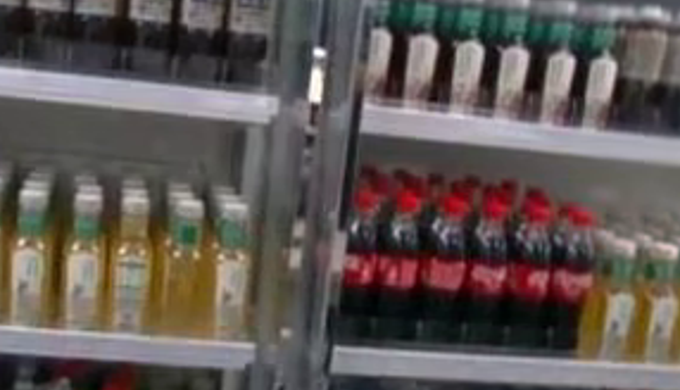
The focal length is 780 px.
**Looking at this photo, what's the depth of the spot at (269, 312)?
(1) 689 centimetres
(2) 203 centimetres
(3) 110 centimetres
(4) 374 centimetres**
(3)

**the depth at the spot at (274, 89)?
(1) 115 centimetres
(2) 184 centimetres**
(1)

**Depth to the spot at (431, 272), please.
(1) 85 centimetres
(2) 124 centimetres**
(2)

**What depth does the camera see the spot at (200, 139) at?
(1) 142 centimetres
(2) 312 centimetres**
(1)

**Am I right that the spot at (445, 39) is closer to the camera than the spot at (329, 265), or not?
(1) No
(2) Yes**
(1)

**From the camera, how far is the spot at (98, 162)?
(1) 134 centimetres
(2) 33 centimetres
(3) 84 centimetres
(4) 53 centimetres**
(1)

